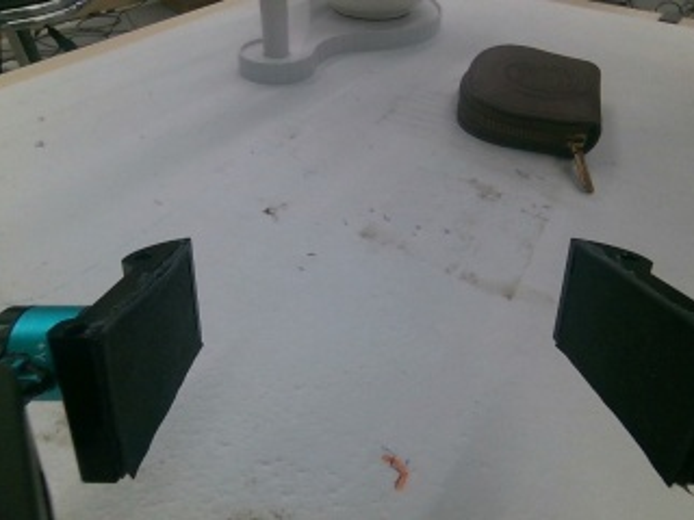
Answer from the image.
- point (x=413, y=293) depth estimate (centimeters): 20
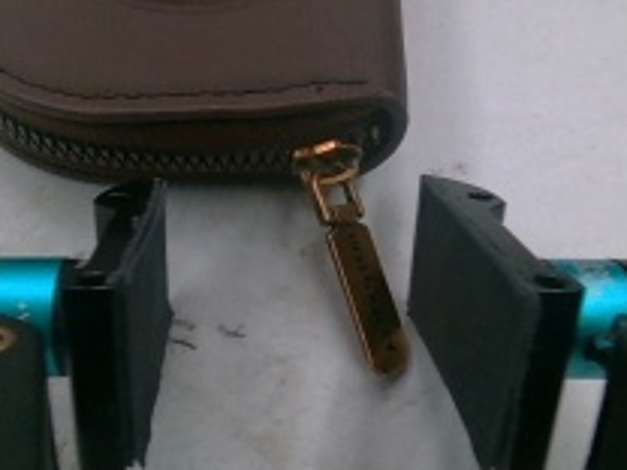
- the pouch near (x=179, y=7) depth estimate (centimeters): 10
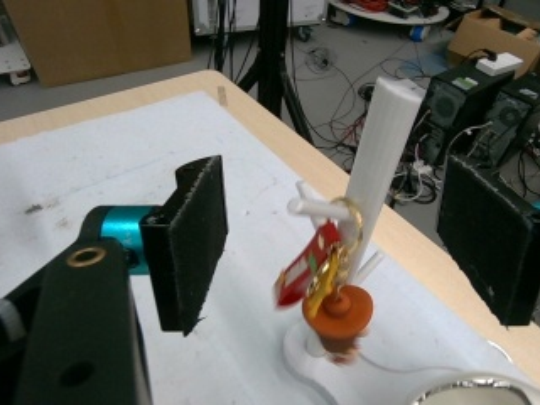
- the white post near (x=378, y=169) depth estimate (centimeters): 16
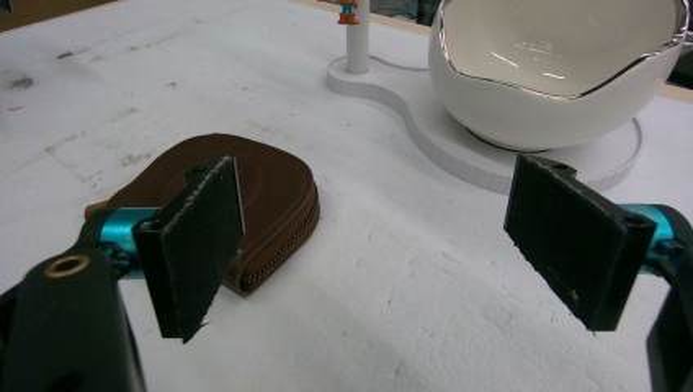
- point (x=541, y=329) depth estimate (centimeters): 17
